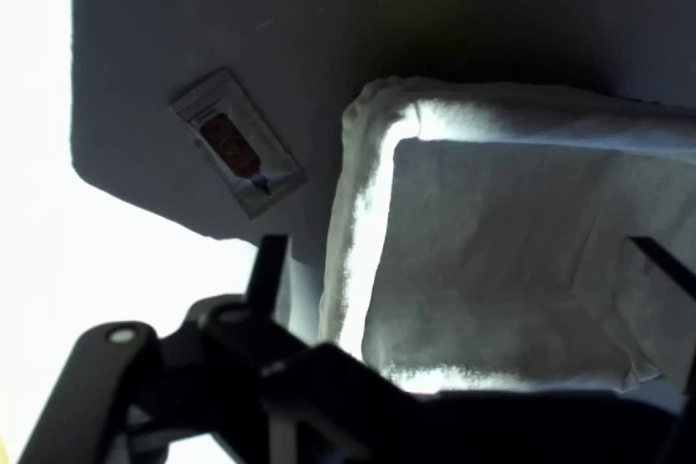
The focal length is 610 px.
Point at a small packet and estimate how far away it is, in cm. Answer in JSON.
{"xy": [258, 168], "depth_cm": 32.2}
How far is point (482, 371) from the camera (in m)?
0.301
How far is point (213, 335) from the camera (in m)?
0.110
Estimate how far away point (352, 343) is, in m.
0.274
